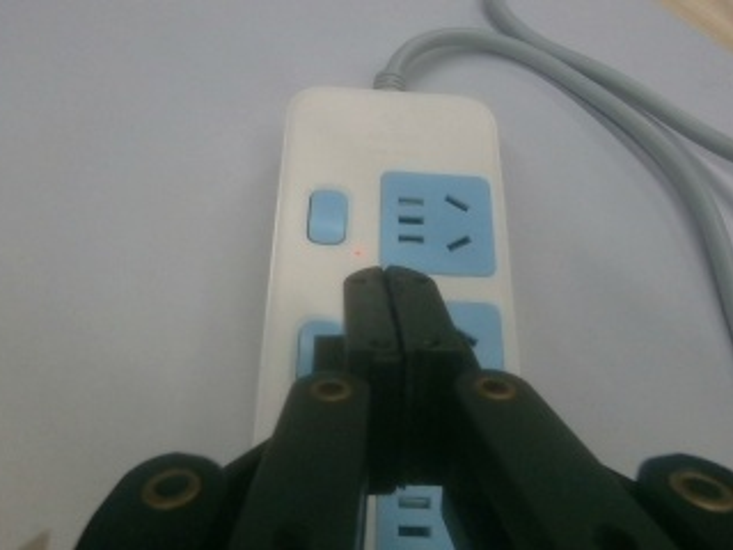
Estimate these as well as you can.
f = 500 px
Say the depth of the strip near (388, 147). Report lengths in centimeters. 16 centimeters
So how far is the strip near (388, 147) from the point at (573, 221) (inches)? 3 inches
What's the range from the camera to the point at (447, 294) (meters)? 0.14 meters
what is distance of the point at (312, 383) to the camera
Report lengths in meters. 0.07 meters
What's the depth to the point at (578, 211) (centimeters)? 20 centimeters
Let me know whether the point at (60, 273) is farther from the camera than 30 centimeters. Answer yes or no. No
